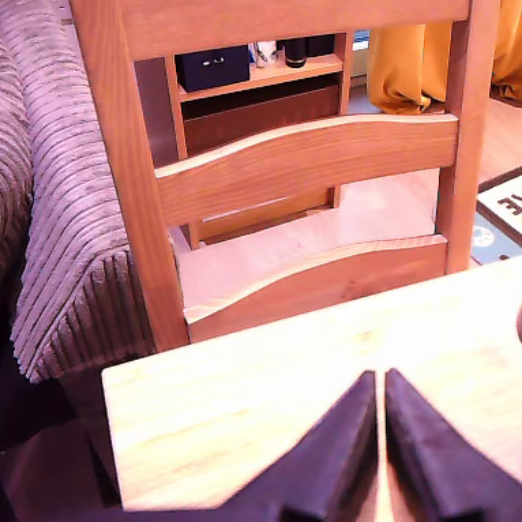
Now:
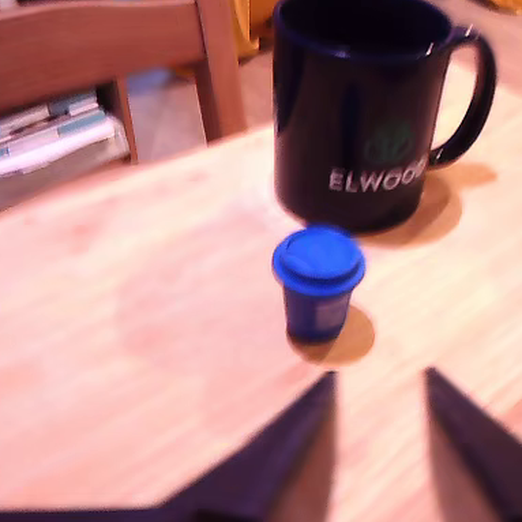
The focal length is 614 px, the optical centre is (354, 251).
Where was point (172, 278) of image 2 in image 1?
[433, 395]
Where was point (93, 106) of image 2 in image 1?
hidden
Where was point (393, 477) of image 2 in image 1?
out of view
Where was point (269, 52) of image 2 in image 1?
hidden
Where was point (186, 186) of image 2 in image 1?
[444, 307]
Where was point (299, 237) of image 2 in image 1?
out of view
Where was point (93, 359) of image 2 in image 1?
hidden
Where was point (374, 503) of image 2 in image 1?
out of view
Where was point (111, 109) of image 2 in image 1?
hidden
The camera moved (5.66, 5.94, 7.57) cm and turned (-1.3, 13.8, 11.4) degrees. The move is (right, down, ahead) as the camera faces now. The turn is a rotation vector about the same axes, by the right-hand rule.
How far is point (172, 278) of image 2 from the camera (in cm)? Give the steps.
Same point in image 1: (433, 395)
Lens distortion: small
Corrected for the turn = (433, 395) rotated by (1.3, -13.8, -11.4) degrees = (311, 376)
Shift in x = 311 − 172 = 139 px
Pixels from centre = 311 − 354 = -43 px
Depth = (focal length × move right − pixels from centre × move ahead) ÷ shift = (614 × 5.66 − (-43) × 7.57) ÷ 139 = (3475.24 − (-325.51)) ÷ 139 = 3800.75 ÷ 139 = 27.3 cm
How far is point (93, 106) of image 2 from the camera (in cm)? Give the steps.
Same point in image 1: hidden, so can't triangulate
Depth ≈ 127.6 cm
